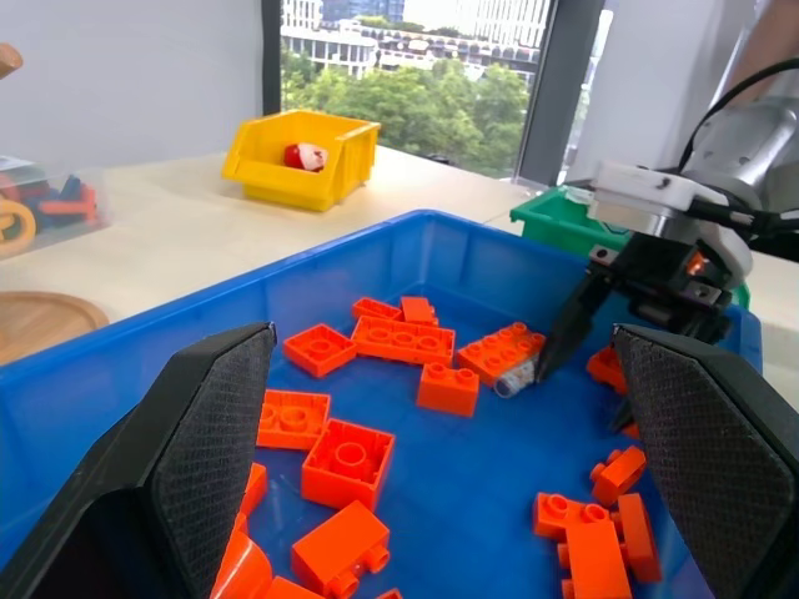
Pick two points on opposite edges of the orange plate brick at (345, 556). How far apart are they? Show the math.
Real size ≈ 2.2 cm
Opposite edges: (319, 526), (360, 574)
Apparent size = √((360 − 319)² + (574 − 526)²) = 63 px
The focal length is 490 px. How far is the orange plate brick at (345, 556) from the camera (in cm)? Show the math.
Distance from the camera = focal length × real size / apparent size = 490 × 2.2 / 63 = 17.1 cm
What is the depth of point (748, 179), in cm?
24.1
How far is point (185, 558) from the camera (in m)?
0.061
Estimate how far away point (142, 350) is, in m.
0.209
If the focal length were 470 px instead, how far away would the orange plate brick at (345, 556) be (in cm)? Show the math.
Distance from the camera = focal length × real size / apparent size = 470 × 2.2 / 63 = 16.4 cm
